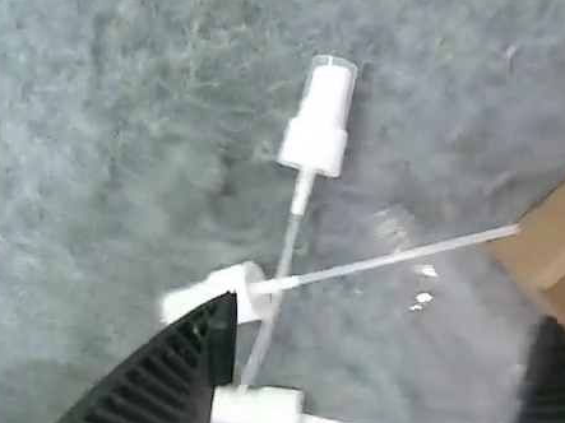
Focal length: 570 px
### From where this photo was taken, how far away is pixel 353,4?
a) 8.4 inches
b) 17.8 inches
a)

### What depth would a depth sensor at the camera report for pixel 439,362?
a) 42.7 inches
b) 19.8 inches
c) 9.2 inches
c)

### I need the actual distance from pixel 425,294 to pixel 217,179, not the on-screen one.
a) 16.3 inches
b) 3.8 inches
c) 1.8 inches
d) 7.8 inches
b)

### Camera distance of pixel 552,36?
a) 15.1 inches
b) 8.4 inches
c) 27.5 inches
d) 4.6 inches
b)

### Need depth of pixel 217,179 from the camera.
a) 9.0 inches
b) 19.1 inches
a)

